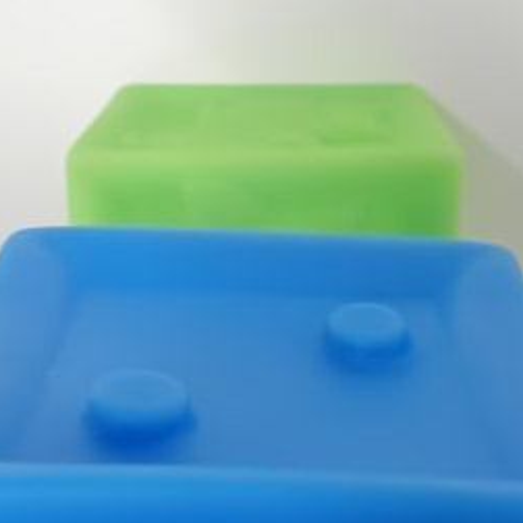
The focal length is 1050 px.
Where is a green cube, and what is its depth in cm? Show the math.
Location: (293, 158)
Opposite edges: (71, 151), (459, 161)
Apparent size = √((459 - 71)² + (161 - 151)²) = 388 px
Real size ≈ 5.1 cm
Distance from the camera = focal length · real size / apparent size = 1050 · 5.1 / 388 = 13.8 cm
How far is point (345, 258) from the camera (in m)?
0.10
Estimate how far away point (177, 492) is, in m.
0.07
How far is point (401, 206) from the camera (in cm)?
14.0
